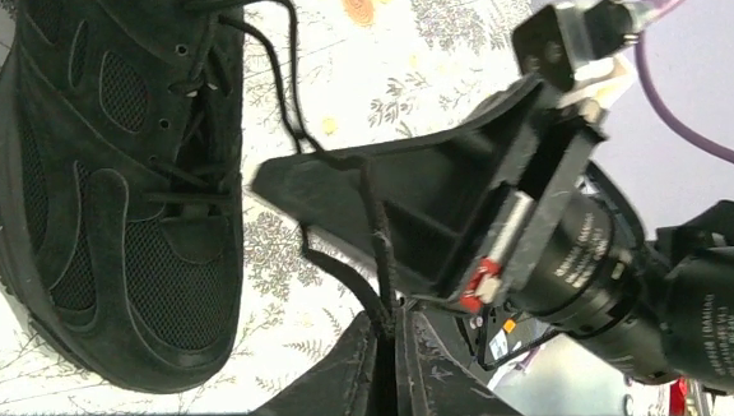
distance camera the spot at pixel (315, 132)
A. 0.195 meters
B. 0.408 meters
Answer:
B
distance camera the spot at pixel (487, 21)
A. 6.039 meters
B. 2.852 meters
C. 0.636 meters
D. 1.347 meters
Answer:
C
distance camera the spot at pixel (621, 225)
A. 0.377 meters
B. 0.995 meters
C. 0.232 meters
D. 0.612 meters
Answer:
C
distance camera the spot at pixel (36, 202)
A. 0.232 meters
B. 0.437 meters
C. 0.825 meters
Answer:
A
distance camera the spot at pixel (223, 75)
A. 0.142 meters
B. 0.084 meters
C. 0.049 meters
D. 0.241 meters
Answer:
D
